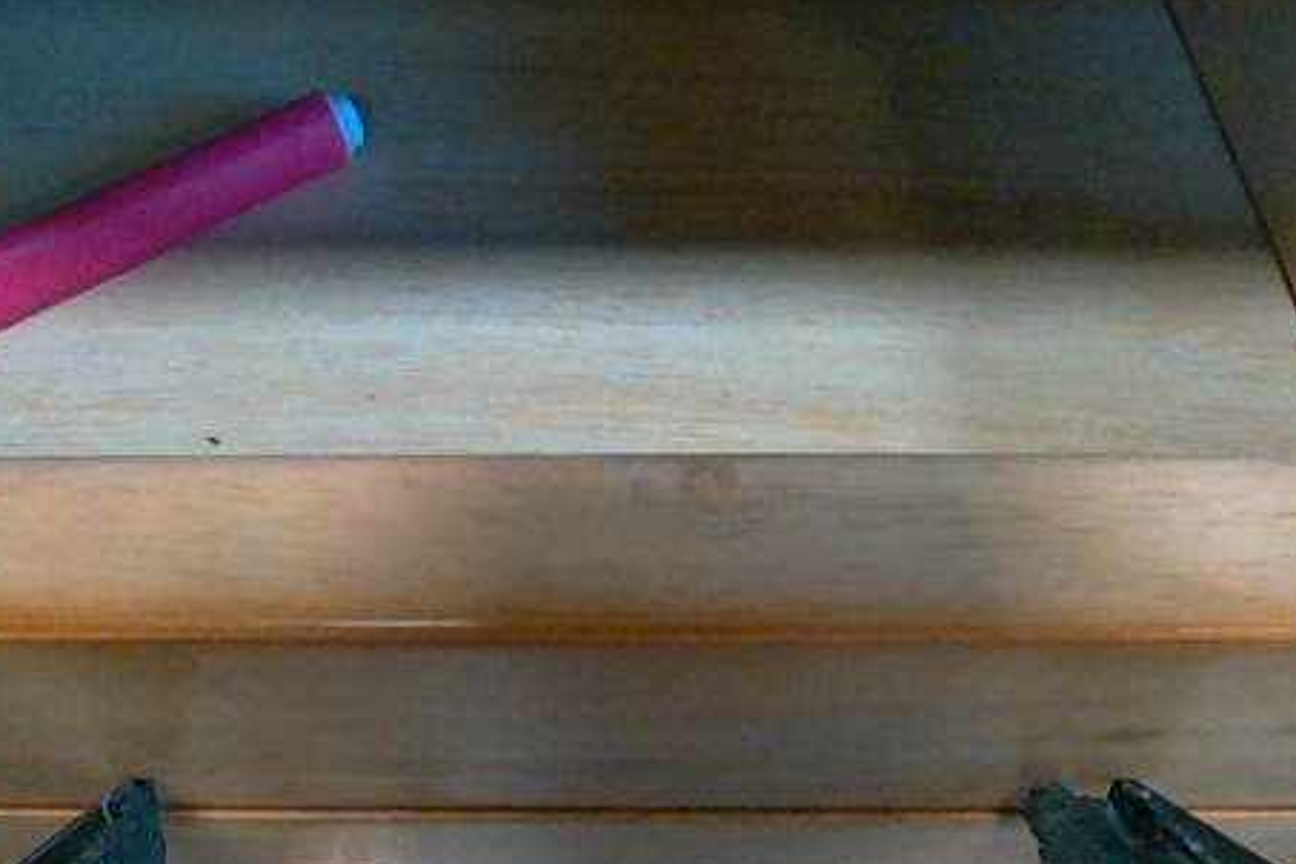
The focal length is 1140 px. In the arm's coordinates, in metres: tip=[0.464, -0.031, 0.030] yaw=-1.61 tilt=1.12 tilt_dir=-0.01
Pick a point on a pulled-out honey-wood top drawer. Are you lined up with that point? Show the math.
Pulled-out honey-wood top drawer: pixel (513, 553)
Spot straight below the gripper: (602, 804)
Gap right in the image ≈ -0.006 m
Gap up in the image ≈ 0.003 m
Image right, in the arm's axes = (cos(yaw), sin(yaw)) = (cos(-1.61), sin(-1.61)) = (-0.039, -0.999)
Image up, in the arm's axes = (-sin(yaw), cos(yaw)) = (0.999, -0.039)
Move = gap right × image right + gap up × image up = -0.006 × (-0.039, -0.999) + 0.003 × (0.999, -0.039) = (0.003, 0.006) m
Target = tip + move = (0.464, -0.031) + (0.003, 0.006) = (0.467, -0.025) m
Length of the move = √(0.003² + 0.006²) = 0.007 m
Lined up (within 0.02 m)? 0.007 < 0.02, so yes
